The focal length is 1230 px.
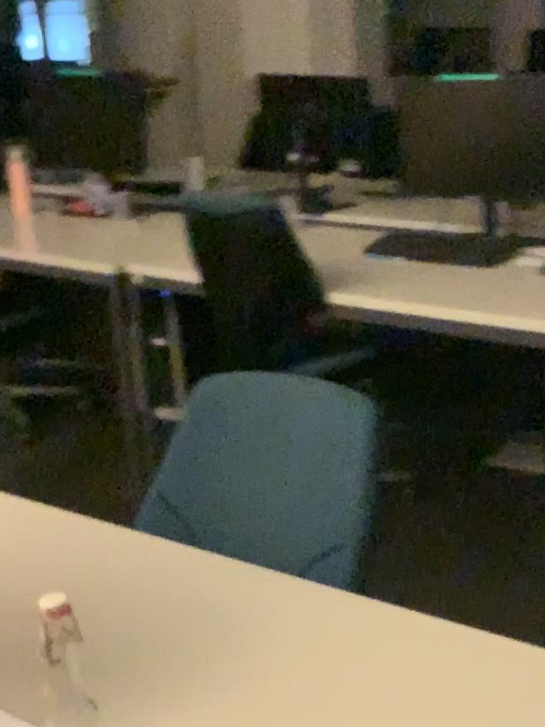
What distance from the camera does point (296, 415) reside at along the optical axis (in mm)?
1800

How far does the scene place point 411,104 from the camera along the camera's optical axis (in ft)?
12.7

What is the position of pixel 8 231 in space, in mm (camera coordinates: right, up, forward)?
(-967, 482, 4682)

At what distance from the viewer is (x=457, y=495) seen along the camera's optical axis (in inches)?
148

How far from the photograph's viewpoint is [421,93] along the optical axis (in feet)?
12.6

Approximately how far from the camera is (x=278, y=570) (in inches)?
70.8

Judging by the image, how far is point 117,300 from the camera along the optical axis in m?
3.99

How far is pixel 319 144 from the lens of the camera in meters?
4.50

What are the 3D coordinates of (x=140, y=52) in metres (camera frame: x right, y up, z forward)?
(-0.49, 1.15, 4.75)

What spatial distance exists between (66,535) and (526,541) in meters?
1.87

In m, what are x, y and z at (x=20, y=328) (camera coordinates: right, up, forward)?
(-0.91, 0.12, 4.56)

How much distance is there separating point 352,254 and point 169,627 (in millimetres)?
2348

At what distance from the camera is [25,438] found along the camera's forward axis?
455 cm

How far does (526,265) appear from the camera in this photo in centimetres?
353
